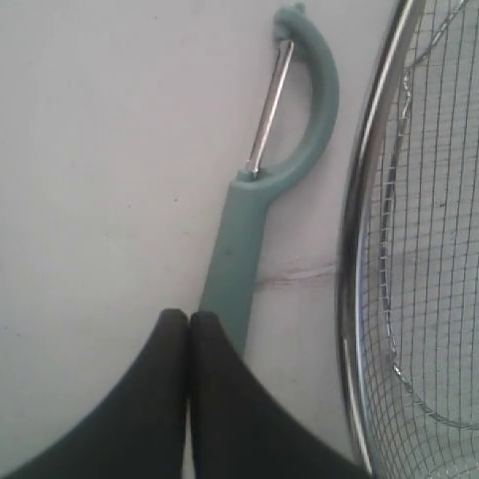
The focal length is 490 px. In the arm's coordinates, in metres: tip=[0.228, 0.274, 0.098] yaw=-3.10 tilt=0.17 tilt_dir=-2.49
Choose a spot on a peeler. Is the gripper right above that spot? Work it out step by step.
Peeler: at (238, 250)
Spot straight below the gripper: (158, 243)
Offset right in the image ~ 0.029 m
Offset up in the image ~ 0.003 m
Image right, in the arm's axes = (cos(yaw), sin(yaw)) = (cos(-3.10), sin(-3.10)) = (-0.999, -0.042)
Image up, in the arm's axes = (-sin(yaw), cos(yaw)) = (0.042, -0.999)
Move = offset right * image right + offset up * image up = 0.029 * (-0.999, -0.042) + 0.003 * (0.042, -0.999) = (-0.029, -0.004) m
Goal = tip + move = (0.228, 0.274) + (-0.029, -0.004) = (0.199, 0.270) m
Length of the move = sqrt((-0.029)**2 + (-0.004)**2) = 0.029 m
Lined up (within 0.02 m)? 0.029 >= 0.02, so no
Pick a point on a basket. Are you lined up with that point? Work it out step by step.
Basket: at (347, 300)
Spot straight below the gripper: (158, 243)
Offset right in the image ~ 0.053 m
Offset up in the image ~ 0.001 m
Image right, in the arm's axes = (cos(yaw), sin(yaw)) = (cos(-3.10), sin(-3.10)) = (-0.999, -0.042)
Image up, in the arm's axes = (-sin(yaw), cos(yaw)) = (0.042, -0.999)
Move = offset right * image right + offset up * image up = 0.053 * (-0.999, -0.042) + 0.001 * (0.042, -0.999) = (-0.053, -0.003) m
Goal = tip + move = (0.228, 0.274) + (-0.053, -0.003) = (0.175, 0.271) m
Length of the move = sqrt((-0.053)**2 + (-0.003)**2) = 0.053 m
Lined up (within 0.02 m)? 0.053 >= 0.02, so no
